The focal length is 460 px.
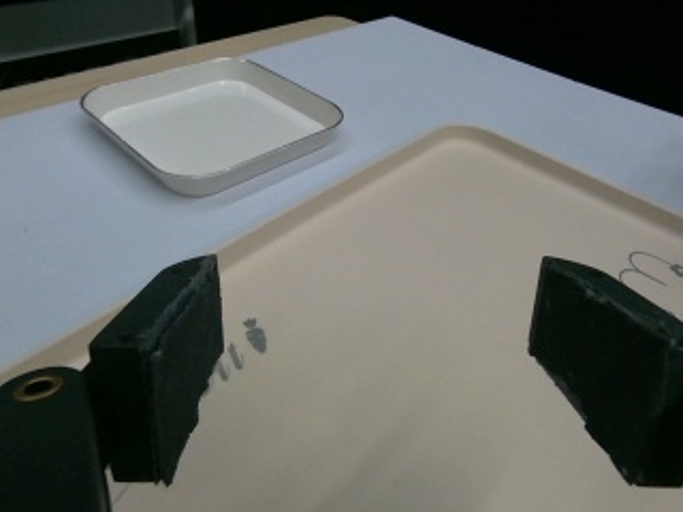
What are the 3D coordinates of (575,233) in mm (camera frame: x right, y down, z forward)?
(150, -14, 298)

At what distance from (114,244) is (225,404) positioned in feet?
0.408

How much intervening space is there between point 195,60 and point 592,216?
0.422 metres

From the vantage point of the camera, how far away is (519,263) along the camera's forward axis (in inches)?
10.69

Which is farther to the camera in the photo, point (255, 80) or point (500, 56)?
point (500, 56)

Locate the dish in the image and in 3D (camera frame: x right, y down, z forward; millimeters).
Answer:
(210, 122), at (-104, -106, 366)

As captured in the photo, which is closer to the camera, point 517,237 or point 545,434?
point 545,434

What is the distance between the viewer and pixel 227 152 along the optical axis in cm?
33.8

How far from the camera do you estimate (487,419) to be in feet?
0.647

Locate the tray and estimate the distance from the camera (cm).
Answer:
(438,289), 25.0 cm

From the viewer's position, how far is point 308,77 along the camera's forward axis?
44.7 centimetres

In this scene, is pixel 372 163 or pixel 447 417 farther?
pixel 372 163

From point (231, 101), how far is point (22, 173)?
0.170 m

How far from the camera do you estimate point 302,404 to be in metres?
0.194

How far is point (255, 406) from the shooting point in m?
0.192

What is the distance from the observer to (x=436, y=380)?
209 millimetres

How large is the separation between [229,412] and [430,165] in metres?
0.230

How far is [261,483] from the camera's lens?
170 millimetres

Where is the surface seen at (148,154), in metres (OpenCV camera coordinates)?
(-0.137, -0.072, 0.325)
